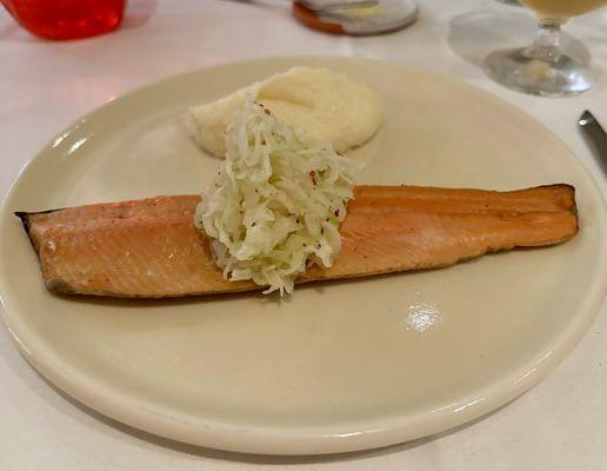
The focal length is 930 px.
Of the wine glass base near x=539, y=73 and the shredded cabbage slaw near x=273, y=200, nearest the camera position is the shredded cabbage slaw.
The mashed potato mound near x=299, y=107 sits 46.8 centimeters from the camera.
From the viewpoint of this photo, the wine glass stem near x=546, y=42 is 55.0 centimeters away.
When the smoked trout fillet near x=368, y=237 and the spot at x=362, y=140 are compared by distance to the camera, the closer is the smoked trout fillet near x=368, y=237.
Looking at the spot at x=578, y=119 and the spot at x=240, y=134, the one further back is the spot at x=578, y=119.
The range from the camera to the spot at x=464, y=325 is 37.4 centimeters.
